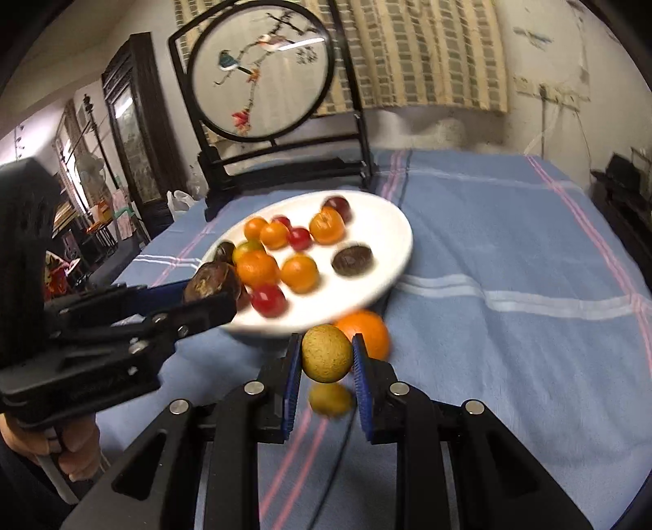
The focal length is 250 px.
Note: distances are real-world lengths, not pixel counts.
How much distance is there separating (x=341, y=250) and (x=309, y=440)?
0.181 m

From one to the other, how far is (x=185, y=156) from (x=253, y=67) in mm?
1371

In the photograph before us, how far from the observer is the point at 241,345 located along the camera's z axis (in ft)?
0.740

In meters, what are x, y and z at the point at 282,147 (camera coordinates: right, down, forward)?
(-0.084, -0.241, 0.418)

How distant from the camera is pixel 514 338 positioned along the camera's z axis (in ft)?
0.537

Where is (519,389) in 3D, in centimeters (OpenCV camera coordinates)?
(14.2, 8.3, 13.1)

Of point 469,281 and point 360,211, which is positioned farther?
point 360,211

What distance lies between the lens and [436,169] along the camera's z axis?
438 millimetres

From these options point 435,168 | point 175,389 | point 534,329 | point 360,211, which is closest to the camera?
point 534,329

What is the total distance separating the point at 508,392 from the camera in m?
0.134

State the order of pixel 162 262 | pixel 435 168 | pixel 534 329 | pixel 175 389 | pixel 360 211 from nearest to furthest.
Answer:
pixel 534 329
pixel 175 389
pixel 360 211
pixel 162 262
pixel 435 168

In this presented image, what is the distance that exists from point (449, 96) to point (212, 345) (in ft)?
3.118

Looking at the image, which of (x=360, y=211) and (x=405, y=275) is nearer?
(x=405, y=275)

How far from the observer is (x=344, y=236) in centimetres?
31.4

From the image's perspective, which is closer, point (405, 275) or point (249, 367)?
point (249, 367)

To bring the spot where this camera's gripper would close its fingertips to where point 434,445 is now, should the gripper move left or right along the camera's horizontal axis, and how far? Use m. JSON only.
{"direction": "right", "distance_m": 0.026}

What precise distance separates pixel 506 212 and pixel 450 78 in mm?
646

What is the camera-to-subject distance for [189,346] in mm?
236

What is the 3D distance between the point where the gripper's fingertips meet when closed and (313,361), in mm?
24

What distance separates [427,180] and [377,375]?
42.3 cm

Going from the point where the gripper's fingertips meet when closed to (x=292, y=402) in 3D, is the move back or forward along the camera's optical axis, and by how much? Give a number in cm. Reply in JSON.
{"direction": "back", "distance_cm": 5.0}

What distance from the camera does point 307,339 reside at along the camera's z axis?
11.2 centimetres

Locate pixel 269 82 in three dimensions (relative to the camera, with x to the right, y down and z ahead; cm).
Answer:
(-10.1, -34.2, 33.5)

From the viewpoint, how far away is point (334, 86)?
0.720 m

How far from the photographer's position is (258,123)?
1.292 ft

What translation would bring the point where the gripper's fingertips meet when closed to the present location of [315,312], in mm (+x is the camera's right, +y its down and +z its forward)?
(-12, -4, 102)

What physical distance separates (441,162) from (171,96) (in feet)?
5.265
